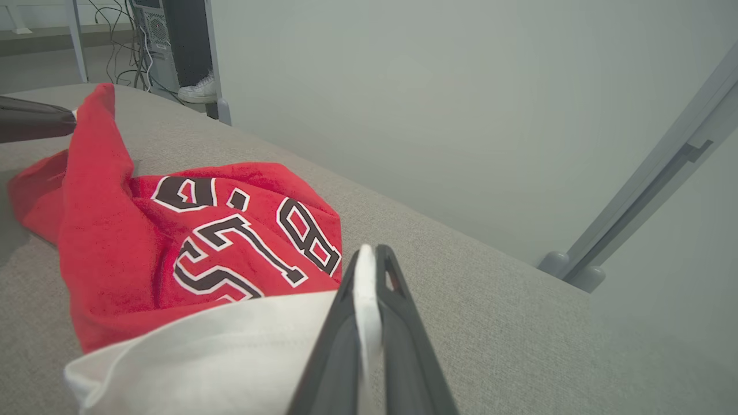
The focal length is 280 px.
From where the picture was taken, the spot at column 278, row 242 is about 182 millimeters away.
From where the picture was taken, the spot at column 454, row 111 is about 526 millimeters away.
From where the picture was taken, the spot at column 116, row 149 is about 185 millimeters away.
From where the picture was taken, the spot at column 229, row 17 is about 655 millimeters away.
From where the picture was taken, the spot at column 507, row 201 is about 557 millimeters away.
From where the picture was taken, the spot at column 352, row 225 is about 301 millimeters away.
